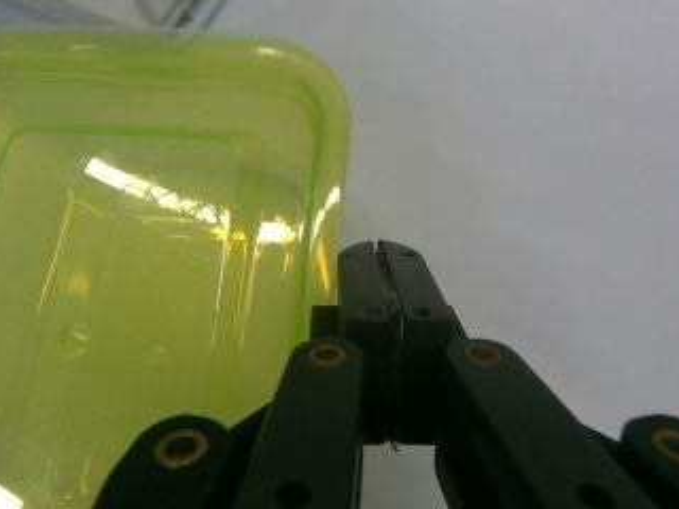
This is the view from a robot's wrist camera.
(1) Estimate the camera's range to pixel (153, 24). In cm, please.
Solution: Approx. 16.7 cm.
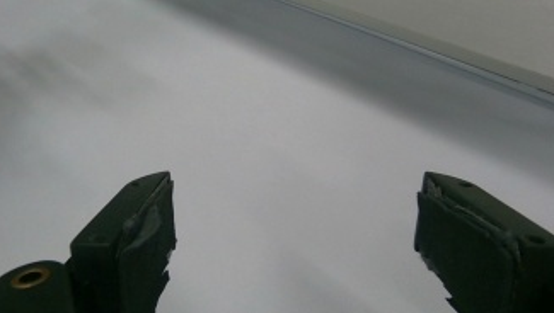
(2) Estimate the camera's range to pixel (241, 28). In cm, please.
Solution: Approx. 29.7 cm.
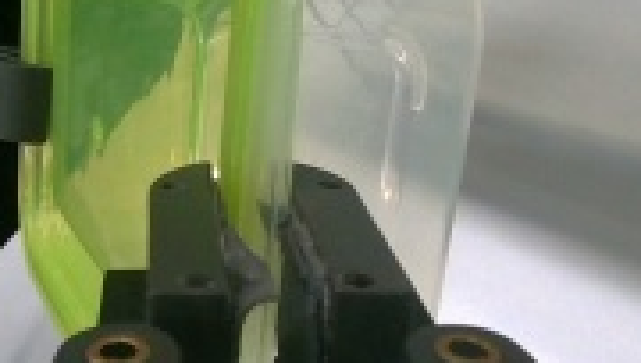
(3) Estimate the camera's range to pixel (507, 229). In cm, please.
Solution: Approx. 34.2 cm.
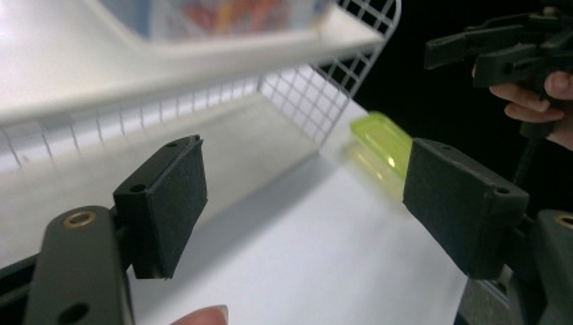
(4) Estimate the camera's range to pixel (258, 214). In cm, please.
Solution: Approx. 37.0 cm.
